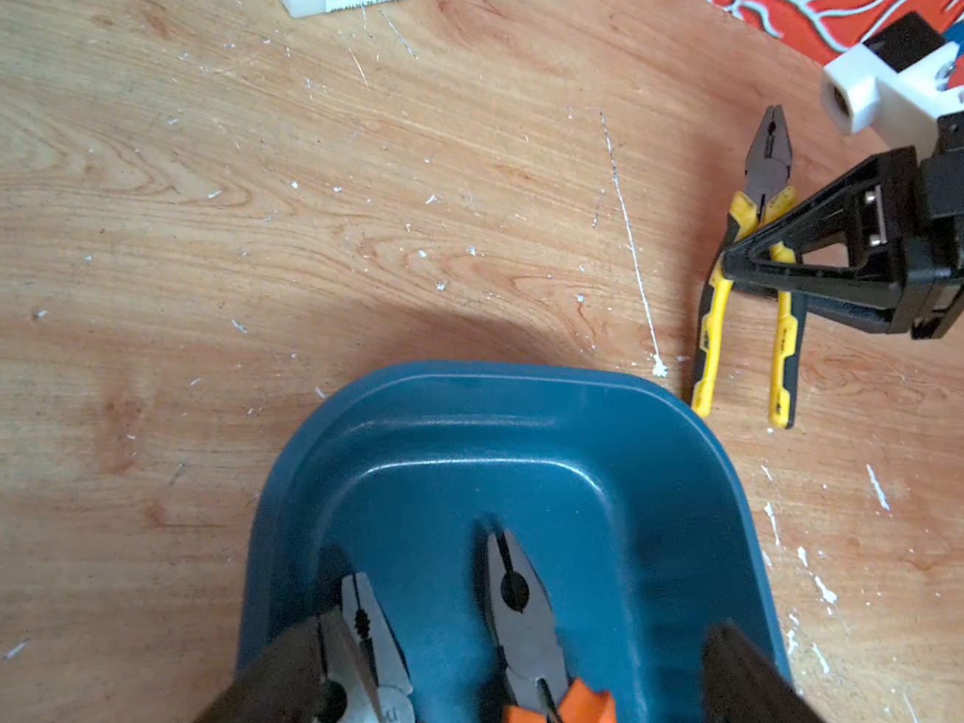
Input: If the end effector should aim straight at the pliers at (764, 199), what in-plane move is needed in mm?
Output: 152 to the right, 39 up
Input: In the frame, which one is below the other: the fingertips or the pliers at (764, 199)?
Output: the fingertips
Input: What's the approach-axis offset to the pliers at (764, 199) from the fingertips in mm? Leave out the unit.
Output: 234
